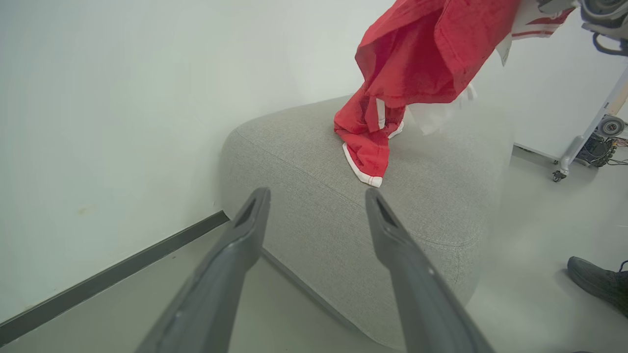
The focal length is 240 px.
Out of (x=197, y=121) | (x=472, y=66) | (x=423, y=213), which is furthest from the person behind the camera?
(x=197, y=121)

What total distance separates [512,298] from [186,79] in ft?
3.282

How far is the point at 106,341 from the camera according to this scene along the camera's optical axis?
447 mm

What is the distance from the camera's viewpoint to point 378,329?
1.348ft

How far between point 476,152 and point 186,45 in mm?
657

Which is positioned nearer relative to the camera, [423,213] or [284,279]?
[423,213]

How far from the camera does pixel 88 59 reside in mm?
348

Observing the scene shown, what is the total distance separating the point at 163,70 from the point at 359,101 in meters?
0.372

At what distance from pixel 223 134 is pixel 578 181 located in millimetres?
1954

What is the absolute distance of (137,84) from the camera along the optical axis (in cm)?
41.6

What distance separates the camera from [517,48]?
125.3 centimetres

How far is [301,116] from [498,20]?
39.5cm

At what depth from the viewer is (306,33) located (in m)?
0.663

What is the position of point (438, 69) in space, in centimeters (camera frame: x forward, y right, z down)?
(32.1, 16.9, -16.1)

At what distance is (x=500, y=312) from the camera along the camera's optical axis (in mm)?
621

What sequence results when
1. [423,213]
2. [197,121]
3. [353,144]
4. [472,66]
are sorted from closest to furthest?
[472,66] < [423,213] < [353,144] < [197,121]

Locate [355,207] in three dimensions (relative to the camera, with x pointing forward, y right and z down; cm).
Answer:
(38.0, 6.4, 3.1)

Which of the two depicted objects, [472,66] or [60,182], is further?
[60,182]

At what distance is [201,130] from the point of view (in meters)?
0.555

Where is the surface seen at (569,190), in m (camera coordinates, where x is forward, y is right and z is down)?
(1.235, 1.384, 0.019)

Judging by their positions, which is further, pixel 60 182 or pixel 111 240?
pixel 111 240

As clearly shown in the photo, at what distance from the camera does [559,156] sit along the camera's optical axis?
1.361 meters

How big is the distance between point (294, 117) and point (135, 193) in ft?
1.258
